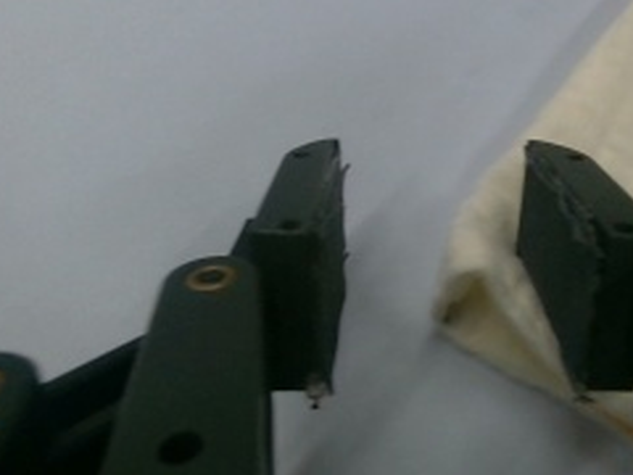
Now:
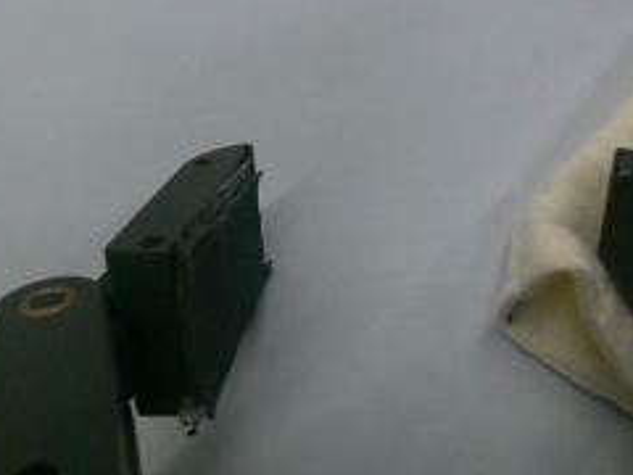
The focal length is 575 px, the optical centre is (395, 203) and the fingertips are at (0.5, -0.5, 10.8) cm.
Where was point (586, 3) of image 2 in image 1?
[525, 14]
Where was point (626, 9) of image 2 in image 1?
[563, 15]
